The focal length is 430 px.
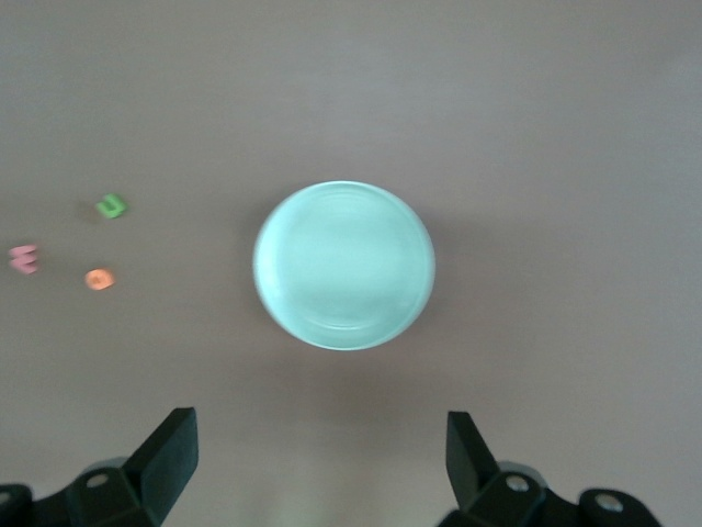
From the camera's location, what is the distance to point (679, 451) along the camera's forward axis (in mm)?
547

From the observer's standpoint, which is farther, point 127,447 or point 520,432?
point 127,447

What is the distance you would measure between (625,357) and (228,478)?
54.9cm

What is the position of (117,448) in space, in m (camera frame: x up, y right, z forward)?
(-0.257, -0.331, 0.590)

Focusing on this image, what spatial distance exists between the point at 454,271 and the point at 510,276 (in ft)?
0.216

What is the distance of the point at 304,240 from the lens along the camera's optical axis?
494 millimetres

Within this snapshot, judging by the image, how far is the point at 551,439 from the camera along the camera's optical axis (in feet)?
1.811

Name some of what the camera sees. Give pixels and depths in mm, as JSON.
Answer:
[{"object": "green plate", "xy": [343, 264], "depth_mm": 500}]

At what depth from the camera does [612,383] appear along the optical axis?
1.730 ft

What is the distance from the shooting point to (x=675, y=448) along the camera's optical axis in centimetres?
54.7

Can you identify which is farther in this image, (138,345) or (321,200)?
(138,345)

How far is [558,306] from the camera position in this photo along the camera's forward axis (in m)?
0.505

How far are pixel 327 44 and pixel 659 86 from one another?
349 mm

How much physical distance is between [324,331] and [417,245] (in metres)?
0.152

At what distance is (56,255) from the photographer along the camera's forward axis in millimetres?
518

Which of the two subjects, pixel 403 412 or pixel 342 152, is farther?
pixel 403 412

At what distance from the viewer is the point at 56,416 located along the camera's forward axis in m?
0.581

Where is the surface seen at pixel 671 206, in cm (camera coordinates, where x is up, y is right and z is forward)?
(6.5, 35.5, 46.9)
